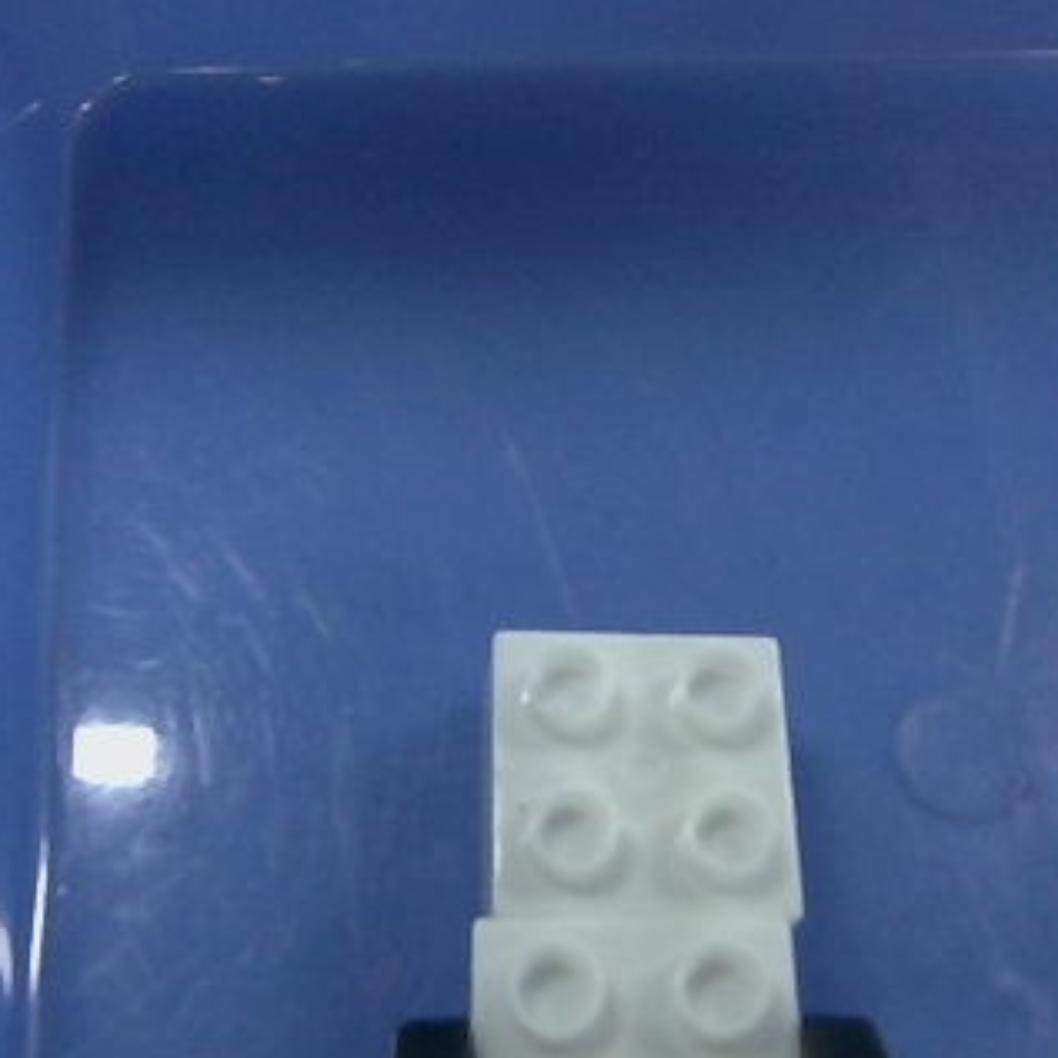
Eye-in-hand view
the block @ [642, 806] depth: 16.3 centimetres
the block @ [642, 806]_width: 3.2 centimetres
